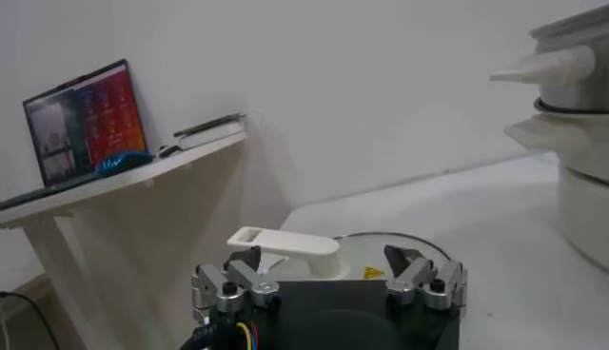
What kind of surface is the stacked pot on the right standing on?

a white tabletop

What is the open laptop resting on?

a white shelf on the left

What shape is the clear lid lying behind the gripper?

The clear lid is round.

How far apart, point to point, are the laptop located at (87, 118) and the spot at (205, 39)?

15.2 in

